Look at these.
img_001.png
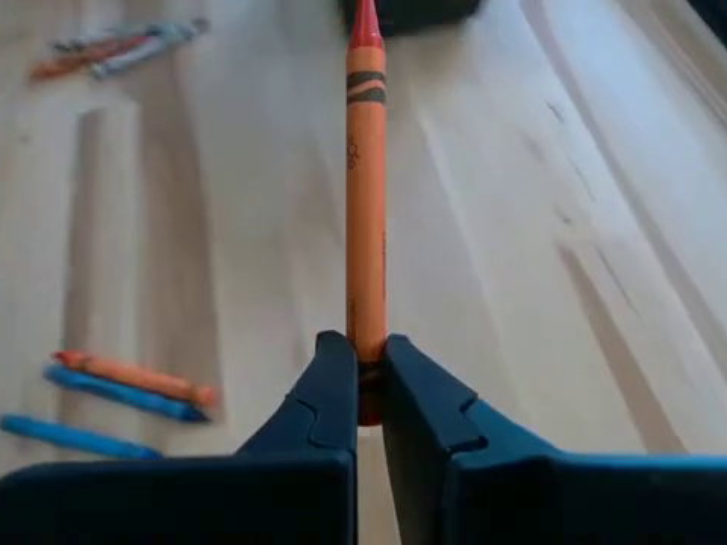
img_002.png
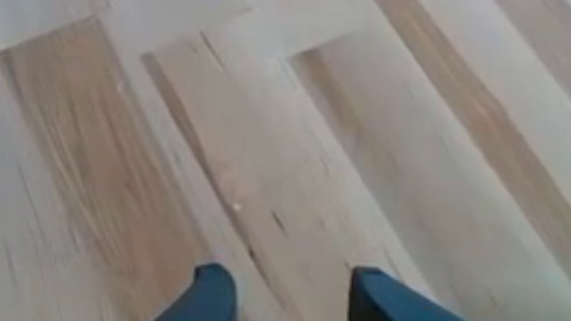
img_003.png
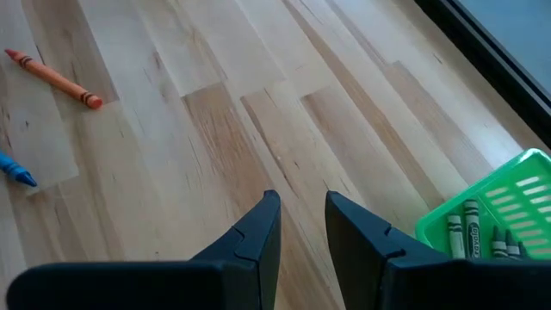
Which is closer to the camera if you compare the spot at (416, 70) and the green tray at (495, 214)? green tray at (495, 214)
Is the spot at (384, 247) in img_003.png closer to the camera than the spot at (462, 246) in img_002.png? Yes.
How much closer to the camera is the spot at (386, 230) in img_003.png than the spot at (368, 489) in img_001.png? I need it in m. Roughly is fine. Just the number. 0.14
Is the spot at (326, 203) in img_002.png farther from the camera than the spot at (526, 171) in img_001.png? No.
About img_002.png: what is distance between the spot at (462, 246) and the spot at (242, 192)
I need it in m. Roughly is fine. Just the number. 0.07
